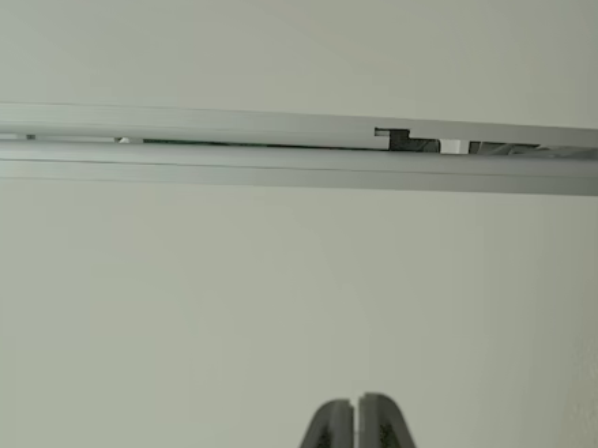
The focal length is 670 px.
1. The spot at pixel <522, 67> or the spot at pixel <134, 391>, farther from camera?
The spot at pixel <134, 391>.
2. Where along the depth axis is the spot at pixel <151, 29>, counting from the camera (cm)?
Roughly 48.1 cm.
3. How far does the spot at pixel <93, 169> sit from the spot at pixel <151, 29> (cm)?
~10.9 cm
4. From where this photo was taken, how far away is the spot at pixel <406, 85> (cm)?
49.1 cm from the camera.
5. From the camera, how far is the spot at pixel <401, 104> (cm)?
The spot at pixel <401, 104> sits about 49.3 cm away.
